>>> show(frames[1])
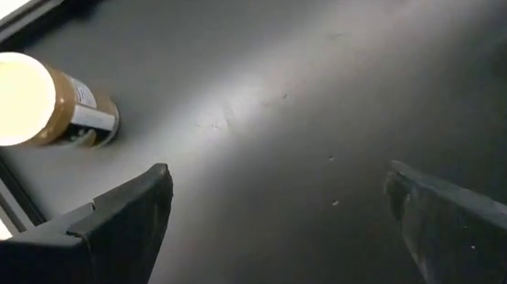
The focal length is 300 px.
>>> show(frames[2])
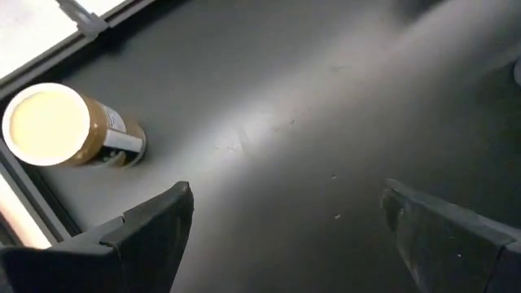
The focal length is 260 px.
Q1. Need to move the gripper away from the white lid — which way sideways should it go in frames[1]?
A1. right

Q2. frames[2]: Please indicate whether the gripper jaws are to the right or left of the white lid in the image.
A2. right

